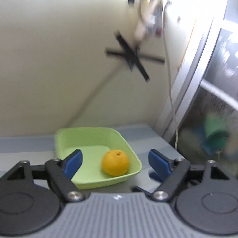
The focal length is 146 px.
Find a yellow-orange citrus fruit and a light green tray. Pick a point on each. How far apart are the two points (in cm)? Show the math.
Yellow-orange citrus fruit: at (115, 165), depth ~ 29.9 cm
Light green tray: at (82, 134), depth ~ 37.7 cm
Difference in the image plane ~ 10.4 cm
Depth difference = 37.7 - 29.9 = 7.8 cm
Distance = sqrt(difference in the image plane**2 + depth difference**2) = sqrt(10.4**2 + 7.8**2) = 13.0 cm
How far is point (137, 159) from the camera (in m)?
0.323
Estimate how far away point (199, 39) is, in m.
0.429
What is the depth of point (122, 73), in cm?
40.8
